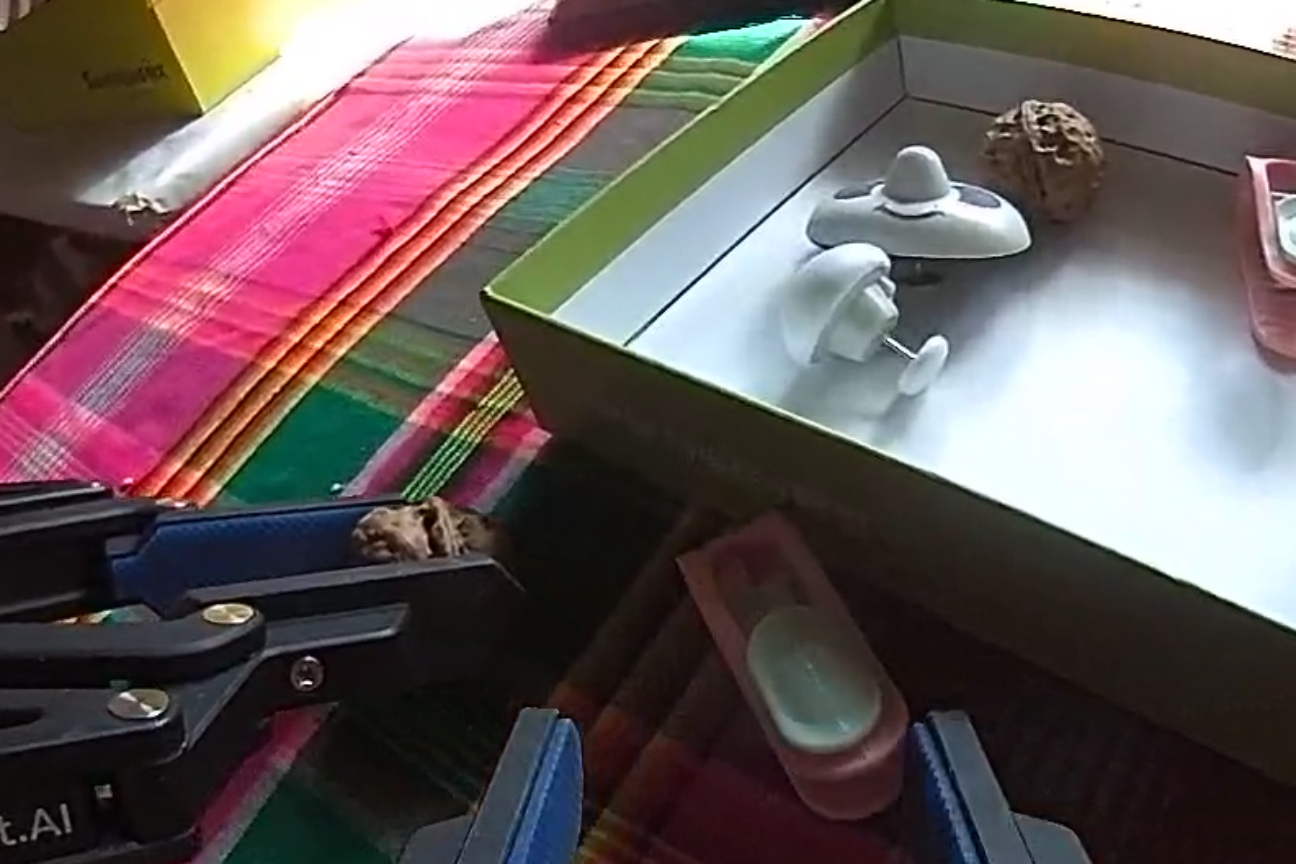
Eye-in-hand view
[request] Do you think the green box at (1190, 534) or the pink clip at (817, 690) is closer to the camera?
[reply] the pink clip
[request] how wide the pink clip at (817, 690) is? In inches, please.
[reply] Around 0.7 inches, I'd say.
